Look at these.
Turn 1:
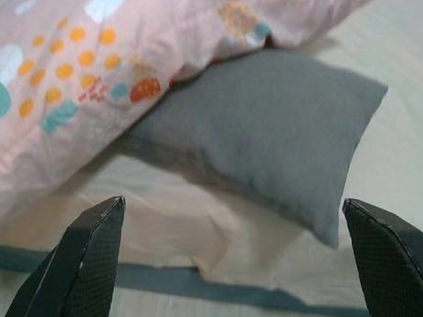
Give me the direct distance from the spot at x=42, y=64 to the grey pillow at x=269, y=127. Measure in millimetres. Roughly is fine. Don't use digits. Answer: two hundred forty-two millimetres
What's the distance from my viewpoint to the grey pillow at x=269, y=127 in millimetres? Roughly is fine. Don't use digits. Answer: four hundred twenty-six millimetres
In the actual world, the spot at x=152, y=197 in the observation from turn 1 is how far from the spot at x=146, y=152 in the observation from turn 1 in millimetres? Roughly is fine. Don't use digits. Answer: fifty-nine millimetres
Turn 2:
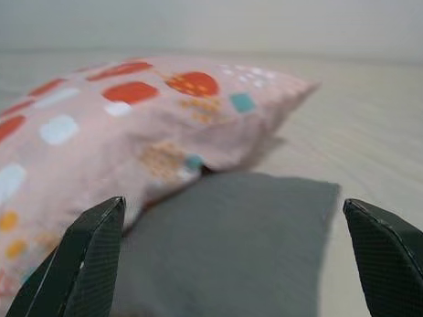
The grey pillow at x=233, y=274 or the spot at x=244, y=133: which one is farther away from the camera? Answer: the spot at x=244, y=133
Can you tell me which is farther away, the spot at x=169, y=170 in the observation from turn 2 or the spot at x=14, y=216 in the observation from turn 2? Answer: the spot at x=169, y=170 in the observation from turn 2
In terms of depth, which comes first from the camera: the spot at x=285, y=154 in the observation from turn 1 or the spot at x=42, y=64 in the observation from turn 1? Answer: the spot at x=42, y=64 in the observation from turn 1
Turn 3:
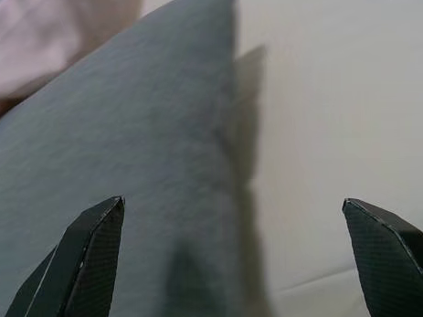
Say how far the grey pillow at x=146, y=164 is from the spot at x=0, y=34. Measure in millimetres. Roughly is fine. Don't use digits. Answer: two hundred millimetres
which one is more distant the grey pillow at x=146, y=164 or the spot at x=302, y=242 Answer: the spot at x=302, y=242
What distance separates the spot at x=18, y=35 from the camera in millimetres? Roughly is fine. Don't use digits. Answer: two hundred ninety-three millimetres
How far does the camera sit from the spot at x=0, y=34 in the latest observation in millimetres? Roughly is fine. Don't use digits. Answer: two hundred eighty-six millimetres
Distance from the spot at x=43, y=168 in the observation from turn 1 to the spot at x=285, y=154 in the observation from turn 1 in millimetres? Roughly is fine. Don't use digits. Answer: two hundred forty-eight millimetres
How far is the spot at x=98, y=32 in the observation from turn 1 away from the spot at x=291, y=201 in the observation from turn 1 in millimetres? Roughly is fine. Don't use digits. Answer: two hundred sixty-one millimetres
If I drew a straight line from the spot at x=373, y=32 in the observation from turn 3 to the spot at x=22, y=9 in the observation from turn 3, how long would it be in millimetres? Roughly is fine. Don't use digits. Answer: two hundred eighty-three millimetres
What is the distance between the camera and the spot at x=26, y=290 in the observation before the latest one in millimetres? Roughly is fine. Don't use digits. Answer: seventy-two millimetres
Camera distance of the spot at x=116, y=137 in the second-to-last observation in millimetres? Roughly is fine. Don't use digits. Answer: three hundred sixty-seven millimetres
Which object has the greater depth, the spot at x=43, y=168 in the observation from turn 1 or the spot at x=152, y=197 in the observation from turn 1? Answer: the spot at x=152, y=197 in the observation from turn 1
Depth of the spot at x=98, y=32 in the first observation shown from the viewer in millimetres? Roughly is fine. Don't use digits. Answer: three hundred forty-two millimetres
